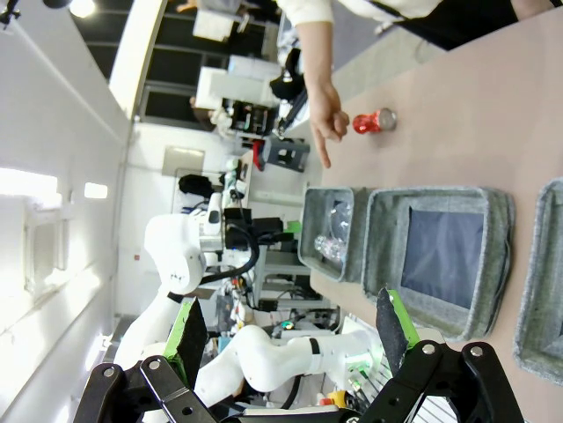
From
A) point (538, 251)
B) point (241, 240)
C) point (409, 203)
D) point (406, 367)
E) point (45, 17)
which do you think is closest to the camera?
point (406, 367)

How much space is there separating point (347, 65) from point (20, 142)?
9.907ft

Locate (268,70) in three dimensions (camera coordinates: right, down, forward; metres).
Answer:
(-0.199, -2.468, 4.959)

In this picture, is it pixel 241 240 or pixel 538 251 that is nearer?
pixel 538 251

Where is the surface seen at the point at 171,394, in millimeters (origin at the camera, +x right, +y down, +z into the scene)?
(-32, 52, 82)

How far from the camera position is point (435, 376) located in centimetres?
8.8

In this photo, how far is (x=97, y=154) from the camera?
3.829 meters

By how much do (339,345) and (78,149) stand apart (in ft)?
11.647

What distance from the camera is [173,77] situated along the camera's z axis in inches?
207.97

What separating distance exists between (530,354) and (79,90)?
393.4 centimetres

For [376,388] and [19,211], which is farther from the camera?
[19,211]

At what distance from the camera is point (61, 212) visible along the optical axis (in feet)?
9.159

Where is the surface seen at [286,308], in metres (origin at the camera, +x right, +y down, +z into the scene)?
(0.042, 0.672, 2.376)

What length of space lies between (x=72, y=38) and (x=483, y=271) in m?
3.544

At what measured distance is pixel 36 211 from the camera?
2.218m

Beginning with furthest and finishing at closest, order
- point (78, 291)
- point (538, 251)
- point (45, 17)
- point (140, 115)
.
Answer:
1. point (140, 115)
2. point (78, 291)
3. point (45, 17)
4. point (538, 251)

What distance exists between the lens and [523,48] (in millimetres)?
348

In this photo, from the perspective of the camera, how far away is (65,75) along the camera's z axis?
241.8cm

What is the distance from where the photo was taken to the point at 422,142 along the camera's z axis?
60.2 centimetres

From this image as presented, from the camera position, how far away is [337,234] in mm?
908

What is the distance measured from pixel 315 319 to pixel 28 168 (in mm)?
2762

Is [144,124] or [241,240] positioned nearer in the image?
[241,240]

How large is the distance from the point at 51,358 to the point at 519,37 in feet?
12.146
